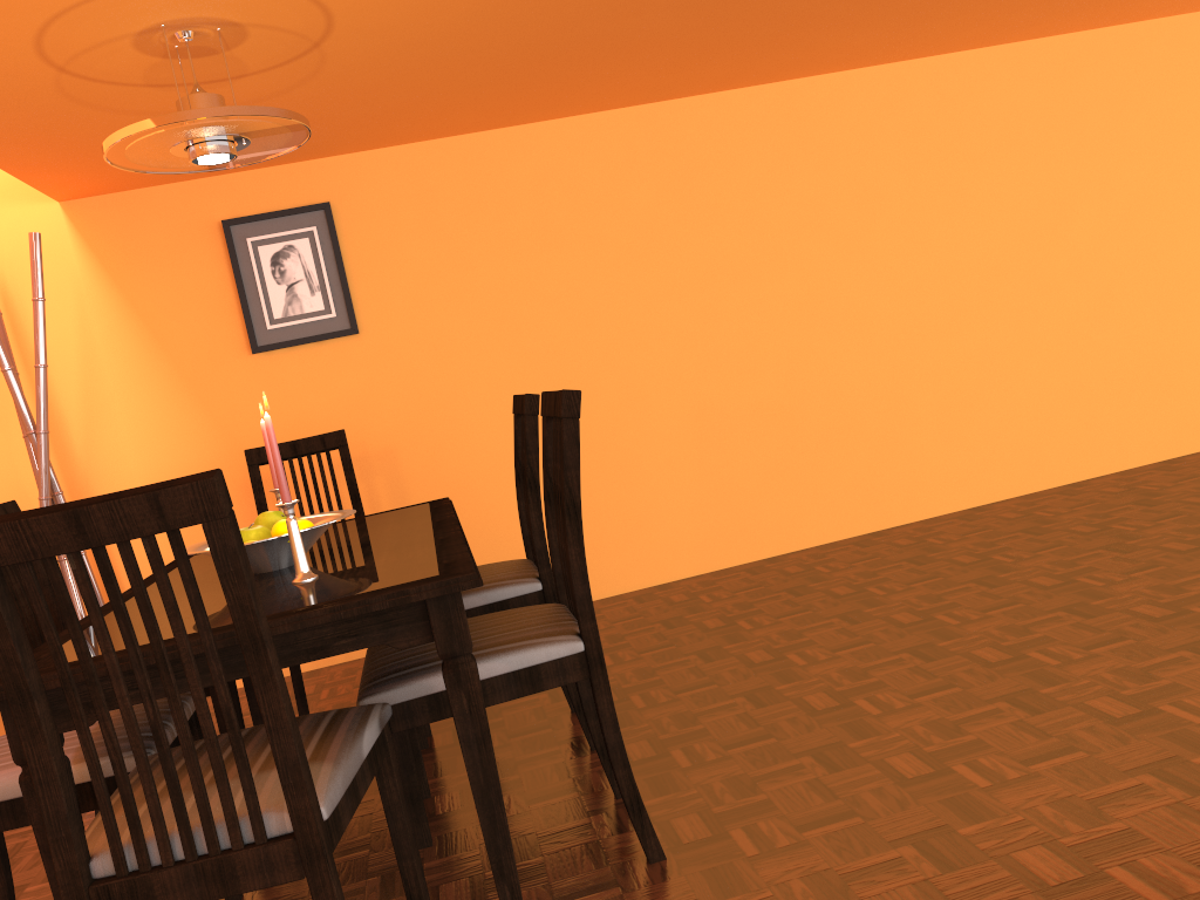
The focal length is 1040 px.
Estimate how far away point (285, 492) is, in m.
1.71
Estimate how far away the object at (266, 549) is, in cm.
198.6
